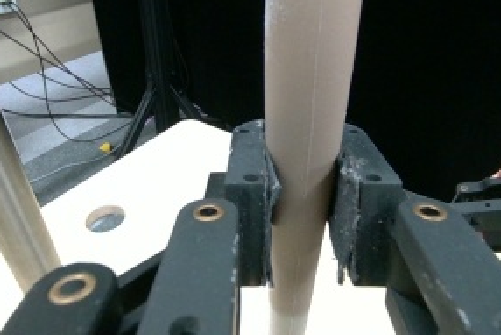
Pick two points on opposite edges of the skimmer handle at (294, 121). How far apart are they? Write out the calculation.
Physical span ~ 1.7 cm
Opposite edges: (265, 119), (342, 126)
Apparent span = sqrt((342 - 265)**2 + (126 - 119)**2) = 77 px
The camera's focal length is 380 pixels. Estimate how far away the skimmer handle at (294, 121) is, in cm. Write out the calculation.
Depth = focal length * physical span / apparent span = 380 * 1.7 / 77 = 8.4 cm
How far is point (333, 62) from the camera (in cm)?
7.6
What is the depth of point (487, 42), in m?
0.828
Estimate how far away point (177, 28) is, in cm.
135.6
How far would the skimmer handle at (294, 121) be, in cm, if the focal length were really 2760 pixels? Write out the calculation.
Depth = focal length * physical span / apparent span = 2760 * 1.7 / 77 = 60.9 cm
